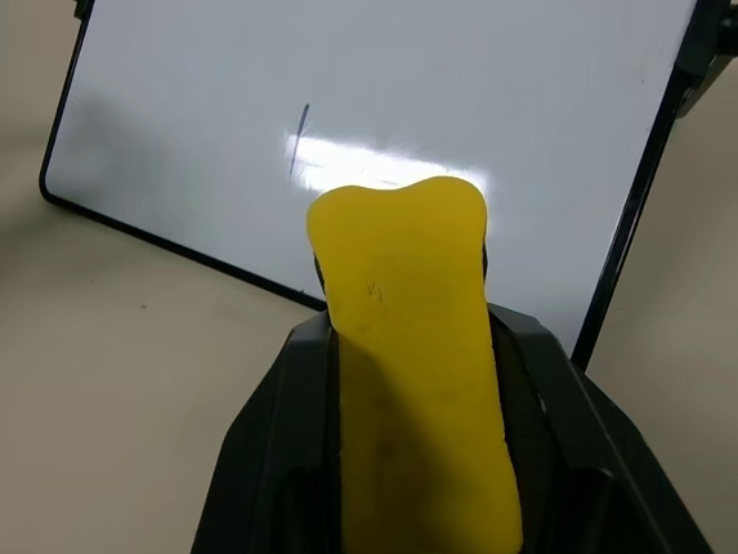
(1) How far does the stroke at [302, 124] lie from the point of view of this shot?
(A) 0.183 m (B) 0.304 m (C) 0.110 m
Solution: A
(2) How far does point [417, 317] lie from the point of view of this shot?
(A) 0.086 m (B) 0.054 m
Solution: A
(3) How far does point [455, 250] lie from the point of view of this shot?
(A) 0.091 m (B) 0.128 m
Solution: A
